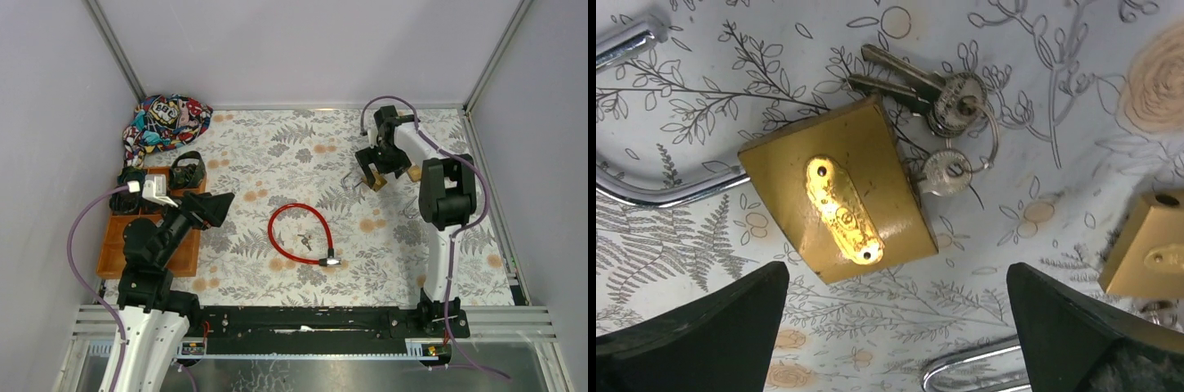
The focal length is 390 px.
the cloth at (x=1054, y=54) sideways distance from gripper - 5.0 cm to the right.
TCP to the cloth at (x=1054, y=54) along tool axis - 3.6 cm.
